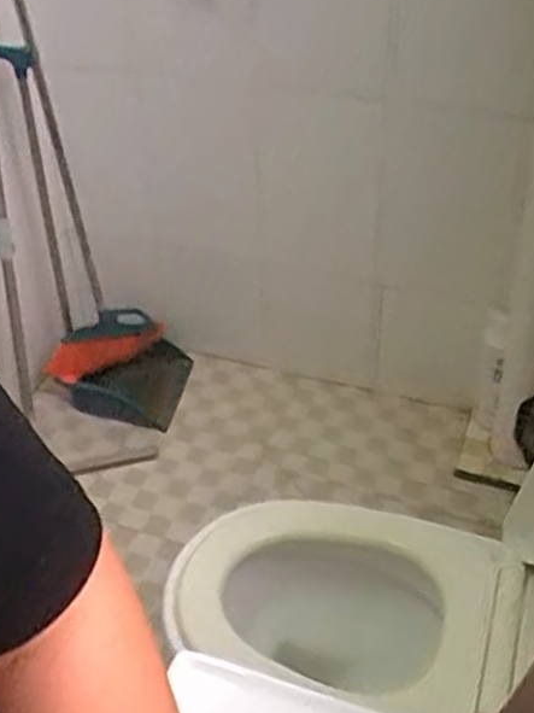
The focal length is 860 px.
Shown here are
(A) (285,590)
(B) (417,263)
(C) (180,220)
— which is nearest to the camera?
(A) (285,590)

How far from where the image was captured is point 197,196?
1.895m

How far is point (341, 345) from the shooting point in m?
1.944

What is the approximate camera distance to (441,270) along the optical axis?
1.682 m

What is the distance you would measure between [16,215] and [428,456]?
0.978m

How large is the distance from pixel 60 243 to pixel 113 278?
0.816 feet

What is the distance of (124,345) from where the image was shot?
1909mm

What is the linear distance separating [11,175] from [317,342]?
75.1 cm

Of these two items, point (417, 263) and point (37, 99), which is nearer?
point (37, 99)

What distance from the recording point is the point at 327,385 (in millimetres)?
1970

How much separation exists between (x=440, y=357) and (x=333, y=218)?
14.61 inches

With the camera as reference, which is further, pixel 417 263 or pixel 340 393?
pixel 340 393

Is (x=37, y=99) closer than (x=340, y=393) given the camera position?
Yes

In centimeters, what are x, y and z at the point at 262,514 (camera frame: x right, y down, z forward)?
(-0.7, 22.3, 122.9)

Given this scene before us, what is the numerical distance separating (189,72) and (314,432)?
30.27 inches

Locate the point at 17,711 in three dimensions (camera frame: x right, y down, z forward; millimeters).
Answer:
(-96, 137, 337)

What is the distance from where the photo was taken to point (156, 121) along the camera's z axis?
180.5 cm

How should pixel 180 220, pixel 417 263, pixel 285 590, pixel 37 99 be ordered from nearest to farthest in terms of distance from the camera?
1. pixel 285 590
2. pixel 37 99
3. pixel 417 263
4. pixel 180 220

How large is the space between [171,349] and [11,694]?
1669 mm

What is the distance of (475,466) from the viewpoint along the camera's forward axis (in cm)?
174.2

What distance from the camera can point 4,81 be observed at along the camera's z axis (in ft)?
5.327

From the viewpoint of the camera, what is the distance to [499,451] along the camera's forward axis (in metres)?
1.847

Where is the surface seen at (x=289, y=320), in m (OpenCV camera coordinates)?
(0.052, -0.082, 1.955)
